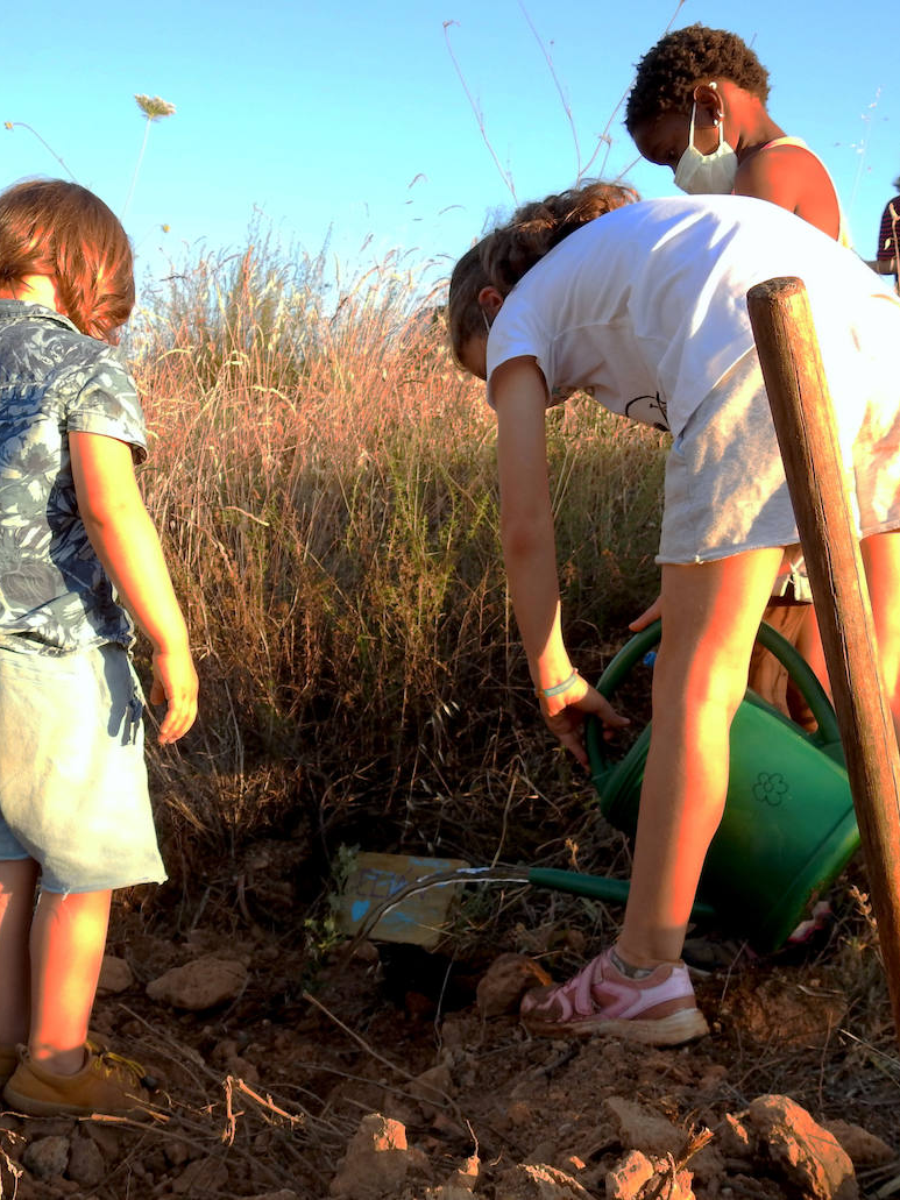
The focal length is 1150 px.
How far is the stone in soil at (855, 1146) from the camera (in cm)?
156.0
